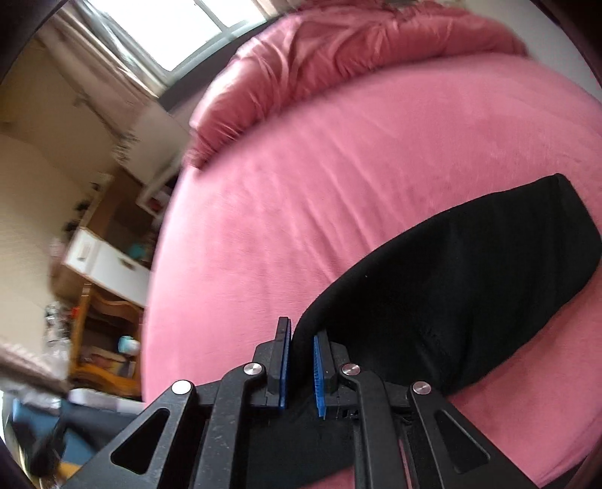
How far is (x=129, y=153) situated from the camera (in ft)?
4.10

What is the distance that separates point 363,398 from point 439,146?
411 millimetres

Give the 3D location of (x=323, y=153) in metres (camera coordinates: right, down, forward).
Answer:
(0.050, -0.225, 0.444)

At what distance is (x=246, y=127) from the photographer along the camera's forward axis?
2.396 ft

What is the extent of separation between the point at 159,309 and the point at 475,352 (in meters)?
0.58

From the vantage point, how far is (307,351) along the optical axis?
0.10m

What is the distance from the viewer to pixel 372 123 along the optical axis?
1.388ft

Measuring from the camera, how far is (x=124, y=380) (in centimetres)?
84.5

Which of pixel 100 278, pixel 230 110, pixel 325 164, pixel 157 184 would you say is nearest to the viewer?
pixel 325 164

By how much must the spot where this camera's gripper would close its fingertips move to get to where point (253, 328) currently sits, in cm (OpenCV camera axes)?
(-6.5, 5.7, 18.8)

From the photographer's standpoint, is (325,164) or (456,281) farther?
(325,164)

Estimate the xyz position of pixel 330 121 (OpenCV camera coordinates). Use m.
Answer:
(0.080, -0.353, 0.505)

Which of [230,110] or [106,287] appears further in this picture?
[106,287]

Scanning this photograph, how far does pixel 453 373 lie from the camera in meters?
0.15

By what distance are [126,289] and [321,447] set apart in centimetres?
150.1

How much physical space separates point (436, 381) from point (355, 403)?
14.4 cm

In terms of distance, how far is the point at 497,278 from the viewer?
0.14 meters

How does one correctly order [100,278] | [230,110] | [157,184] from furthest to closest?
[157,184] > [100,278] > [230,110]

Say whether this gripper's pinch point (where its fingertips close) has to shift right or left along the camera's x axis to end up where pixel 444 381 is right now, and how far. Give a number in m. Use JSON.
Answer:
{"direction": "right", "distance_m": 0.121}

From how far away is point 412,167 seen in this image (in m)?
0.32

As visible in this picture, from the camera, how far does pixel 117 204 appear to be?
1512 mm

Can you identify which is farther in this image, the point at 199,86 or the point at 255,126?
the point at 199,86

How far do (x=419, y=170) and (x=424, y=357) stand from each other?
0.28 meters

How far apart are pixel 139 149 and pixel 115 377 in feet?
4.95

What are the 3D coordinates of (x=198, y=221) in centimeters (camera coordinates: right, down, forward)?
(-26.2, -10.7, 56.6)

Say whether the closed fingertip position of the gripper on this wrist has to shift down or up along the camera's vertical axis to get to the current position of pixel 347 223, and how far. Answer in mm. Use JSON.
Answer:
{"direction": "up", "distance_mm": 91}

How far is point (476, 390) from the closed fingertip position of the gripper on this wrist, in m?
0.18
